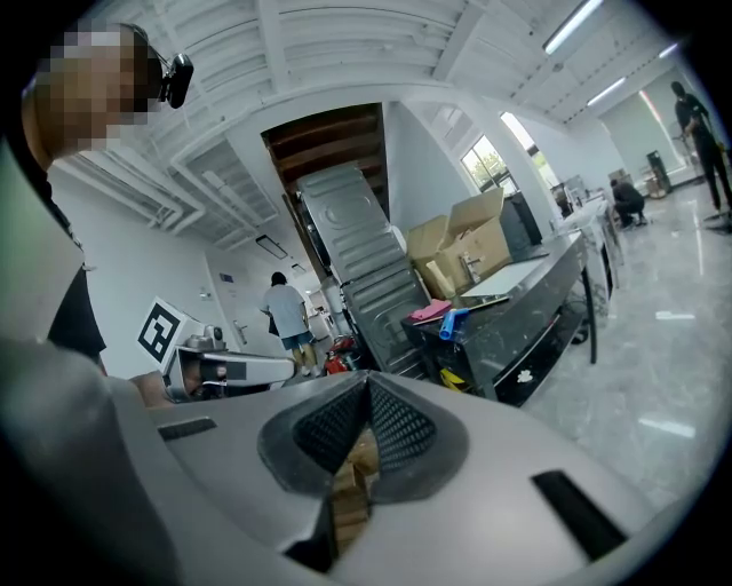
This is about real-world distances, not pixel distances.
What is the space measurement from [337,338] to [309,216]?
1.16m

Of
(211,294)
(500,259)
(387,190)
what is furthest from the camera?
(387,190)

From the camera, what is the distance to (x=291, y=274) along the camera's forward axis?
4472 millimetres

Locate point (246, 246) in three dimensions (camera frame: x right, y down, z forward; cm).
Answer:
(-223.2, -78.9, 274.8)

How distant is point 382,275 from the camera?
1108 mm

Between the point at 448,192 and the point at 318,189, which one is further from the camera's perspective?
the point at 448,192

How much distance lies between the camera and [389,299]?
1109mm

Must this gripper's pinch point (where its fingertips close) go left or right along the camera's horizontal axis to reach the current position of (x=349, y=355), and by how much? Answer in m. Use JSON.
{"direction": "left", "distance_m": 0.159}

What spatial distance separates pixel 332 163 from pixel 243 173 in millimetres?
1034

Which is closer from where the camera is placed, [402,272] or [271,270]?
[402,272]

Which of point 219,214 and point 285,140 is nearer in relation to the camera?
point 285,140

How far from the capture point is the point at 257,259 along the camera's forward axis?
133.04 inches

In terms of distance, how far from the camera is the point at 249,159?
1.18 meters

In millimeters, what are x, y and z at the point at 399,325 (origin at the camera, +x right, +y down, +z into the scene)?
(209, 238, 1113)

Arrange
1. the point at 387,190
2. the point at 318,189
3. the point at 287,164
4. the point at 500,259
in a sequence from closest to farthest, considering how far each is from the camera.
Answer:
the point at 500,259
the point at 318,189
the point at 287,164
the point at 387,190

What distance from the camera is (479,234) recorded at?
914 mm

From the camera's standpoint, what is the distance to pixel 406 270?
1139mm

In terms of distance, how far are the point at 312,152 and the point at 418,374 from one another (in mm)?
2262

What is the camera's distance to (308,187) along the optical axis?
1.05 m

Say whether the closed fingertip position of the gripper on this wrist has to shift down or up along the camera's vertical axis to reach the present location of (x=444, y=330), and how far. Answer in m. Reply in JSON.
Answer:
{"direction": "down", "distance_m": 0.056}

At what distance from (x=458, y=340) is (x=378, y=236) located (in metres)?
0.88

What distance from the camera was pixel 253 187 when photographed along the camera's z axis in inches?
69.13

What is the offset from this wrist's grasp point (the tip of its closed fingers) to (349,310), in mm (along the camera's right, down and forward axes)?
(-112, 83, 992)

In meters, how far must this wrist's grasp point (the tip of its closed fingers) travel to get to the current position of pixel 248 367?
0.13

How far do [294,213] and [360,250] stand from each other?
1.44 metres

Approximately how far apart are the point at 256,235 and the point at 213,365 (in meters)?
2.92

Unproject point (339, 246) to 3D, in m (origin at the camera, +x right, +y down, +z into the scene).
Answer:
(-0.183, -0.272, 1.069)
